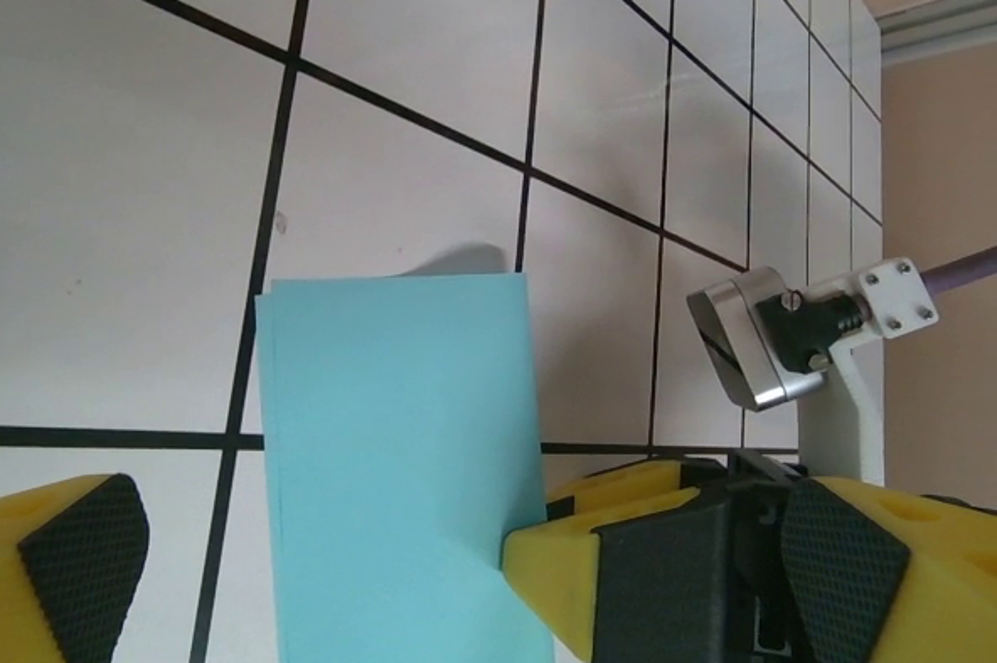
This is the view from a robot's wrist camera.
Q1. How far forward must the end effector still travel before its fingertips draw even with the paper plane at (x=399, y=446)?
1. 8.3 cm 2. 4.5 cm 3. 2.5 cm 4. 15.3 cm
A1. 1.

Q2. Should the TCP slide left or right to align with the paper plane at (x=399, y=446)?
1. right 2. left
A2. 2.

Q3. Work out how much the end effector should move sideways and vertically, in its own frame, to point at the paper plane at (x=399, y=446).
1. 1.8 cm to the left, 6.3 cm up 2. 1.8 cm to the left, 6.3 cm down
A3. 2.

